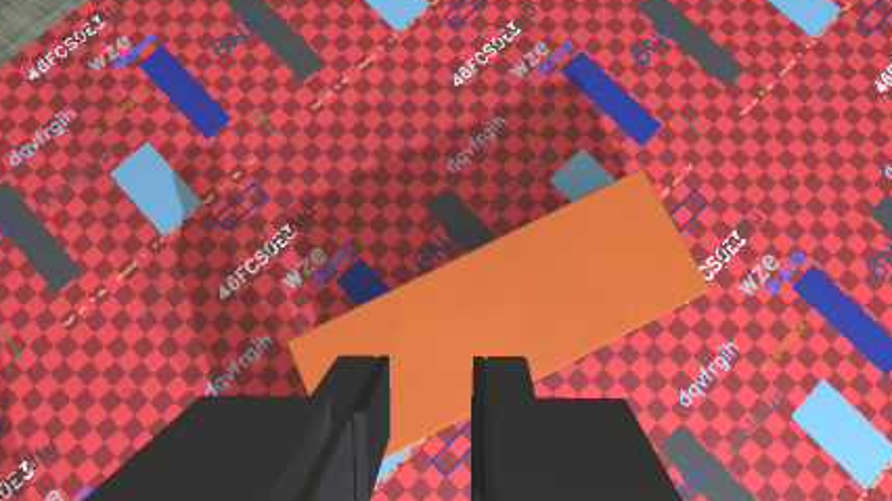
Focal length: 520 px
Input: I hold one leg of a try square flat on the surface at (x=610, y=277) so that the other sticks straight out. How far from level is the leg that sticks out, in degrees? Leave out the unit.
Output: 90
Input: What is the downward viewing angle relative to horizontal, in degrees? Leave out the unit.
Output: 84
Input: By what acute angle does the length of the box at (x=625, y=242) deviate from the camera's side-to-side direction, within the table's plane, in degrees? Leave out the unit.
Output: 26
